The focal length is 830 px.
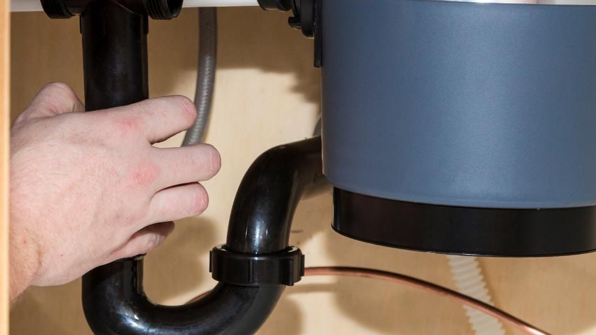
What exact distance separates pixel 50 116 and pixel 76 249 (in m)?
0.11

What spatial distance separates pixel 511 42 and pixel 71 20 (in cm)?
57

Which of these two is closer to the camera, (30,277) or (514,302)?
(30,277)

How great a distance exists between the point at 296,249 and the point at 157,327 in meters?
0.12

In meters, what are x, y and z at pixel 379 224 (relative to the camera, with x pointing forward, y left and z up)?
(0.51, -0.05, -0.03)

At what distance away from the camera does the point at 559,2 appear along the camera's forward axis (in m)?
0.45

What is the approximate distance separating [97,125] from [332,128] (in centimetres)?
16

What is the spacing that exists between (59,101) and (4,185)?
25 centimetres

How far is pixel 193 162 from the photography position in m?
0.60

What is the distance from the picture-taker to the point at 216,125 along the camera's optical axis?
2.78 ft

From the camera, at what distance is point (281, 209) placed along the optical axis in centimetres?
61

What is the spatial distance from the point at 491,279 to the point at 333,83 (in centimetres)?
35

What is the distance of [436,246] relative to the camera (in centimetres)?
49

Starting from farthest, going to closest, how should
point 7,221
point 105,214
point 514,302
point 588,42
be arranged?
1. point 514,302
2. point 105,214
3. point 588,42
4. point 7,221

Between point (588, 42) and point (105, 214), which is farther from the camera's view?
point (105, 214)

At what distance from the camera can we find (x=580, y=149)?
47cm

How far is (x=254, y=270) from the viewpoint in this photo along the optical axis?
0.60m

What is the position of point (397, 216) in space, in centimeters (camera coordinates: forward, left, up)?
(50, -6, -3)

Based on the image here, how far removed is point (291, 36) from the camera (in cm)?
79

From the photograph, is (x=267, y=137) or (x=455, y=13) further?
(x=267, y=137)

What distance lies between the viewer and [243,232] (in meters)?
0.60

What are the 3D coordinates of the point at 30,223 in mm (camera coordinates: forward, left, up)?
(508, 167, -35)

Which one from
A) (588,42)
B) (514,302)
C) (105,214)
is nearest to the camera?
(588,42)
